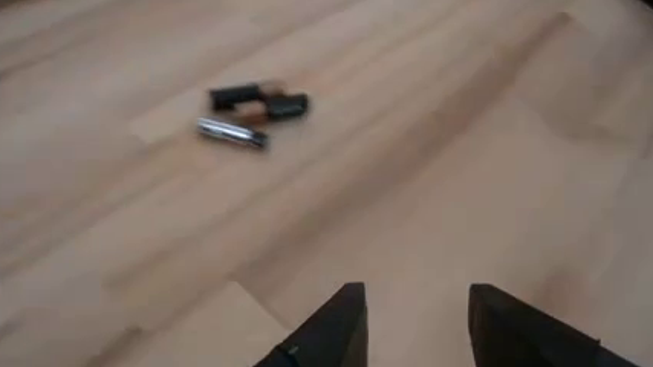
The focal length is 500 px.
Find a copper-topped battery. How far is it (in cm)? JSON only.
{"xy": [231, 97], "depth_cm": 31.1}
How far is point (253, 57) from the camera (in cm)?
34.7
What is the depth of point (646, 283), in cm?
34.3
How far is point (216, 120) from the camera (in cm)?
31.3
